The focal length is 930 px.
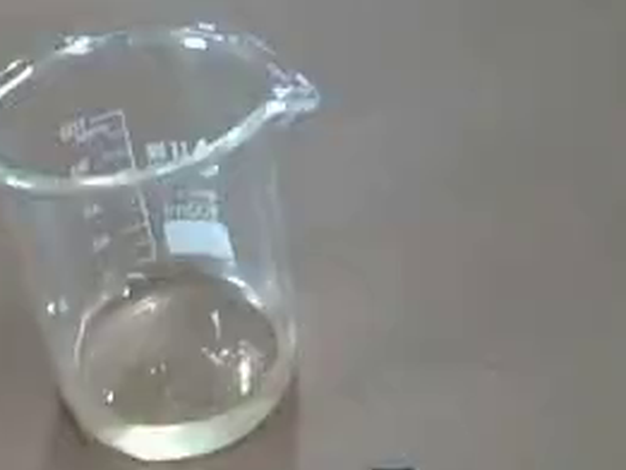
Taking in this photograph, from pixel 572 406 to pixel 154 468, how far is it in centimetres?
8.4

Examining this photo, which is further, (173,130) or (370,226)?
(370,226)

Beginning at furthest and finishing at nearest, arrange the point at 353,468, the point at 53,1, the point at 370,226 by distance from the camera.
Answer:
1. the point at 53,1
2. the point at 370,226
3. the point at 353,468

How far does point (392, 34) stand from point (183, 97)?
14.7 cm

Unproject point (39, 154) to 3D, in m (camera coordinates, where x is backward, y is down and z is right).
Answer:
(-0.187, -0.017, -0.057)

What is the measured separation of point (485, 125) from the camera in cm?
27.8

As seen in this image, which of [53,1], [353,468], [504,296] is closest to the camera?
[353,468]

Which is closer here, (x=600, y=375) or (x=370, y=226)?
(x=600, y=375)

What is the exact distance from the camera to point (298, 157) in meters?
0.273

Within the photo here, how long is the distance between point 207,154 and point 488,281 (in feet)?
0.323

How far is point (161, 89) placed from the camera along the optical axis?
195 millimetres

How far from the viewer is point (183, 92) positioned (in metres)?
0.195

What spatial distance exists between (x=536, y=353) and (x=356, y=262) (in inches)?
1.90

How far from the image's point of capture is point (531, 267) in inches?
9.08

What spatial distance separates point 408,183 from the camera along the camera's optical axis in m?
0.260

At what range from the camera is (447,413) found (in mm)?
199

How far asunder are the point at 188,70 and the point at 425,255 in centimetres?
8.0

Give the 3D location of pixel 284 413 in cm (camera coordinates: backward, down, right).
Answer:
(-20.1, 3.7, -0.7)

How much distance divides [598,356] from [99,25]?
0.756ft

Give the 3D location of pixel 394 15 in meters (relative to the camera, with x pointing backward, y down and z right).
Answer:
(-0.337, -0.079, 0.029)

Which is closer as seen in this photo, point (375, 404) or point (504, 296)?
point (375, 404)

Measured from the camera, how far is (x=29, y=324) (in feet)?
0.741

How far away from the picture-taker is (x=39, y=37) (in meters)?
0.350
